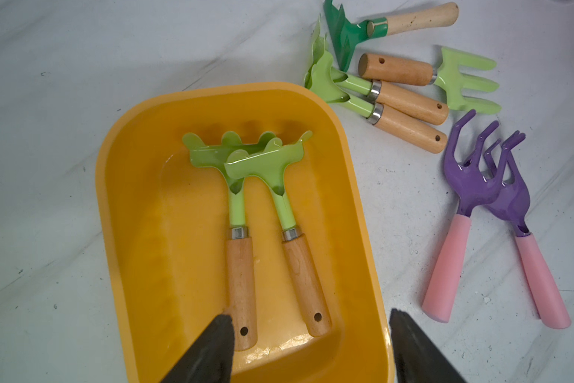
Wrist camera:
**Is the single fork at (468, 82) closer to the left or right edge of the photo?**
right

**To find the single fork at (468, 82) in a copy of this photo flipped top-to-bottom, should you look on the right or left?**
right

